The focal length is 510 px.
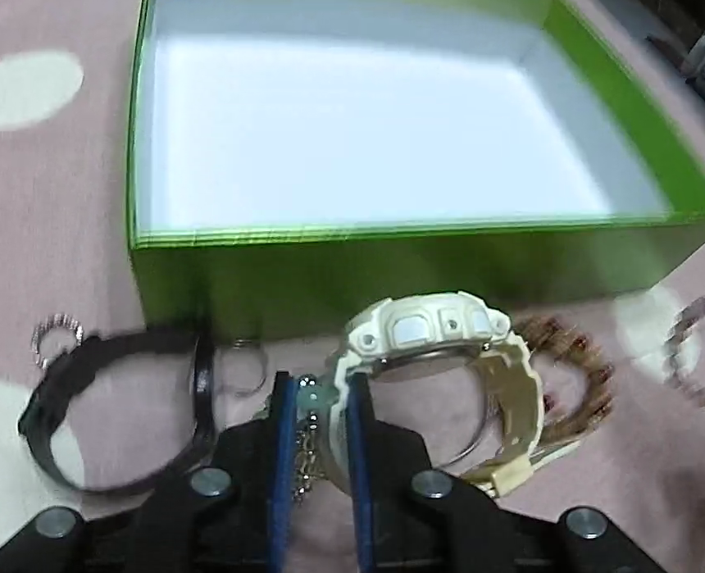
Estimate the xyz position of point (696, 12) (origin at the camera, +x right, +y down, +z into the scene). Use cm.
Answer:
(186.5, -139.8, 191.0)

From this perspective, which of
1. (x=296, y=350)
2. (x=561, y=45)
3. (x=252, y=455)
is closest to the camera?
(x=252, y=455)

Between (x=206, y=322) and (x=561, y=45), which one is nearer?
(x=206, y=322)

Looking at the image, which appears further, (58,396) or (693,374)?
(693,374)

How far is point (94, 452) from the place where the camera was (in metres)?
0.151

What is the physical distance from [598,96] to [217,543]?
325 mm

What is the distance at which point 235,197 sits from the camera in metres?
0.218

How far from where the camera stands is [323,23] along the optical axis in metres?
0.288

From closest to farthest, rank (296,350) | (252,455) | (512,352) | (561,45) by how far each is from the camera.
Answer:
1. (252,455)
2. (512,352)
3. (296,350)
4. (561,45)

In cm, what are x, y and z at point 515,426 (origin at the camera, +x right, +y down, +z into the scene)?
(5.1, 4.4, 14.7)

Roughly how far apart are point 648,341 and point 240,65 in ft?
0.922

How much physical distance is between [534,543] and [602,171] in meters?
0.280

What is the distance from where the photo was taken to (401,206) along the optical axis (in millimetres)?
241

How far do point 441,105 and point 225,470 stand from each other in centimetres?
26.6

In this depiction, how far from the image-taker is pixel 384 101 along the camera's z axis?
28.1cm

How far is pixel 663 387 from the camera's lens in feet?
0.767

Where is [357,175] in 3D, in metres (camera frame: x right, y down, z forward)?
(0.002, -0.055, 0.244)

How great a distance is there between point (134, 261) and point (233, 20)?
0.217 meters

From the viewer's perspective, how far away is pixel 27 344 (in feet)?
0.528

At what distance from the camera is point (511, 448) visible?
14.2cm

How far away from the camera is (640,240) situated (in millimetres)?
191

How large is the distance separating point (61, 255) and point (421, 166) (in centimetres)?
18.2

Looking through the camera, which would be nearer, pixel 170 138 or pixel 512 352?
pixel 512 352
